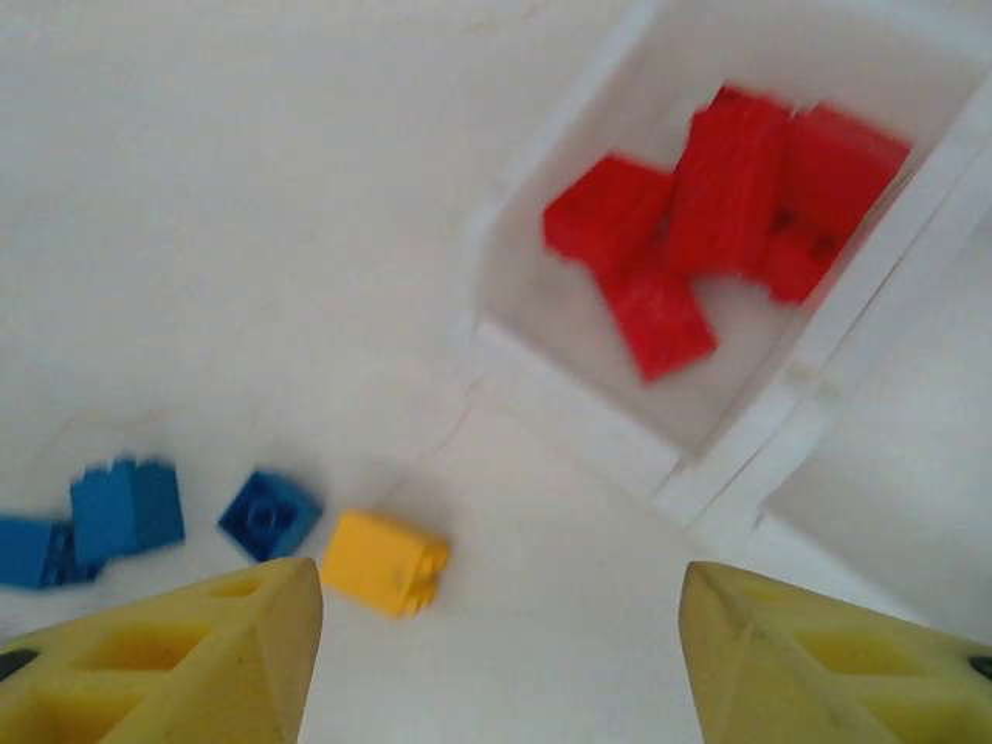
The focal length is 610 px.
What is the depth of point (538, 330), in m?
0.274
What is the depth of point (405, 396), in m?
0.284
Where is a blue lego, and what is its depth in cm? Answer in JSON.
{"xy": [268, 513], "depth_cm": 26.8}
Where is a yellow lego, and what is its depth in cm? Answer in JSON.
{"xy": [386, 561], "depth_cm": 23.9}
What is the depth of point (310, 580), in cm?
9.1
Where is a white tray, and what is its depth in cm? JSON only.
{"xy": [566, 396], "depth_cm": 22.6}
